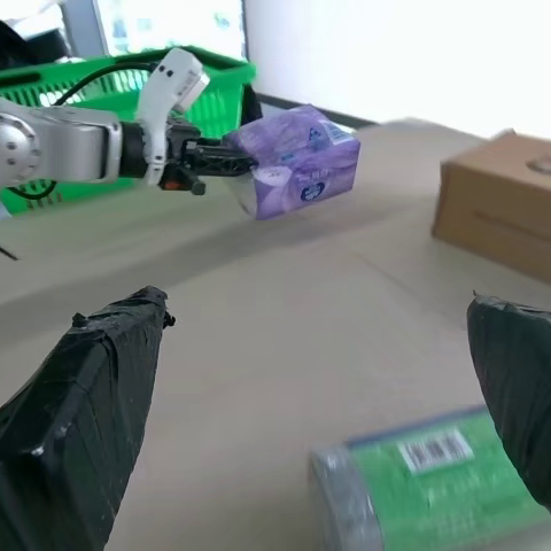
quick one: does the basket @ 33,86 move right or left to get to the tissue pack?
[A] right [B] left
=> A
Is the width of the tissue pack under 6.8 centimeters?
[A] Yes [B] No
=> B
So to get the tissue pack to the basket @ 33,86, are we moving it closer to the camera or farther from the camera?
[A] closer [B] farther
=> B
